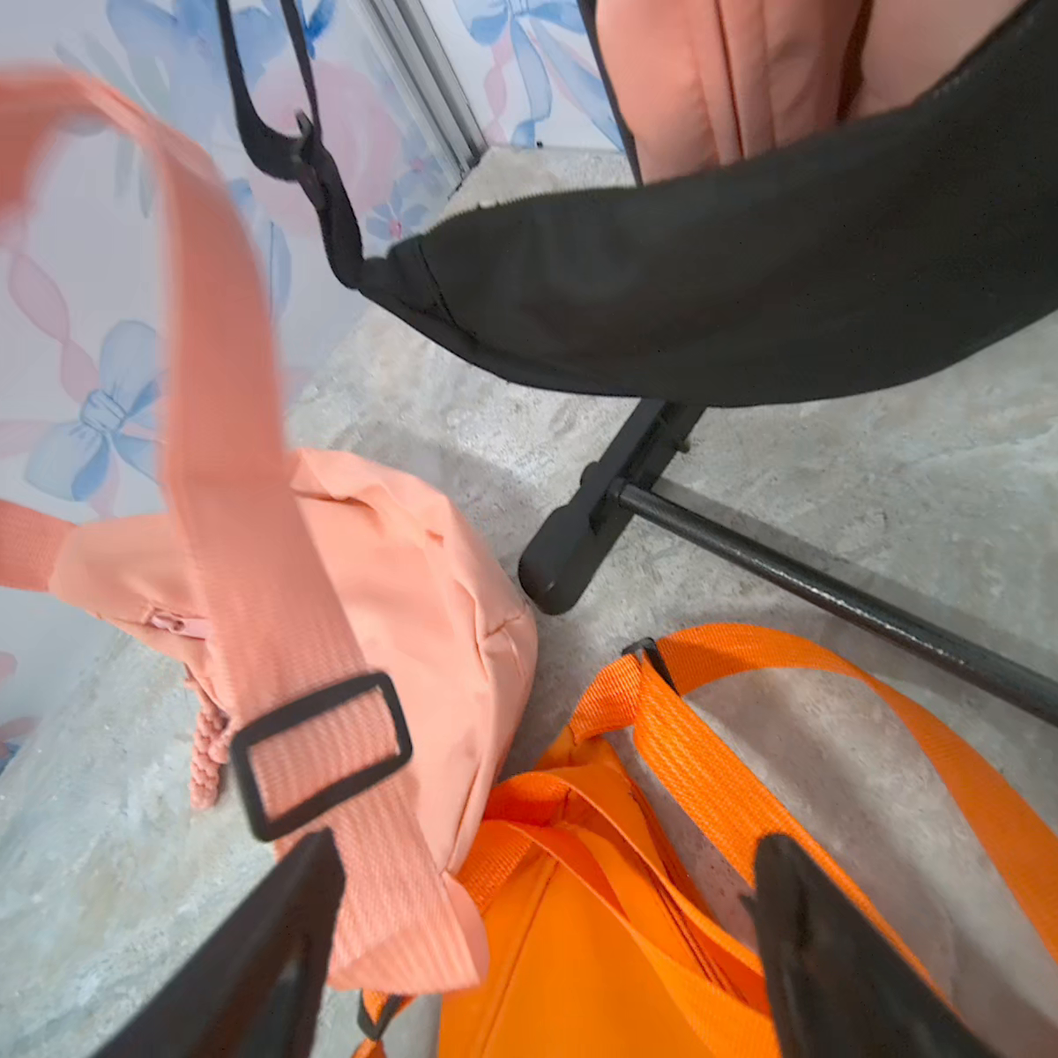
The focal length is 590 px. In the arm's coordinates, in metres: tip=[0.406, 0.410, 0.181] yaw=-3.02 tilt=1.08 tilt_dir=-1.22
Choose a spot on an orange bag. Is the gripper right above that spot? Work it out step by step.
Orange bag: at (598, 972)
Going straight down, the gripper lands at: (706, 903)
Gap right in the image ≈ -0.046 m
Gap up in the image ≈ -0.019 m
Image right, in the arm's axes = (cos(yaw), sin(yaw)) = (cos(-3.02), sin(-3.02)) = (-0.993, -0.121)
Image up, in the arm's axes = (-sin(yaw), cos(yaw)) = (0.121, -0.993)
Move = gap right · image right + gap up · image up = -0.046 · (-0.993, -0.121) + (-0.019) · (0.121, -0.993) = (0.043, 0.024) m
Goal = tip + move = (0.406, 0.410) + (0.043, 0.024) = (0.449, 0.434) m
Distance to move = √(0.043² + 0.024²) = 0.049 m
Lined up (within 0.02 m)? 0.049 ≥ 0.02, so no
